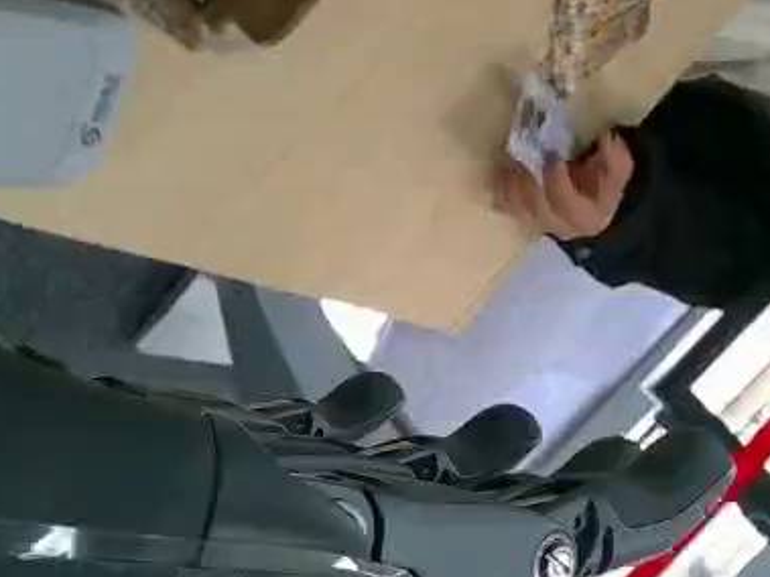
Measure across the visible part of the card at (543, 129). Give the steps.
Physical span ~ 5.7 cm
Opposite edges: (532, 172), (554, 91)
Span in pixels = sqrt((554 - 532)**2 + (172 - 91)**2) = 84 px
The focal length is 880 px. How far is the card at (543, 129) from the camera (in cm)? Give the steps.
Depth = focal length * physical span / span in pixels = 880 * 5.7 / 84 = 59.7 cm
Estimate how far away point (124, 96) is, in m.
0.378
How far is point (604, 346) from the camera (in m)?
3.143
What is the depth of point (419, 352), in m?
2.343
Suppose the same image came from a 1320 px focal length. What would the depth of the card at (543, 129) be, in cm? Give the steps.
Depth = focal length * physical span / span in pixels = 1320 * 5.7 / 84 = 89.6 cm
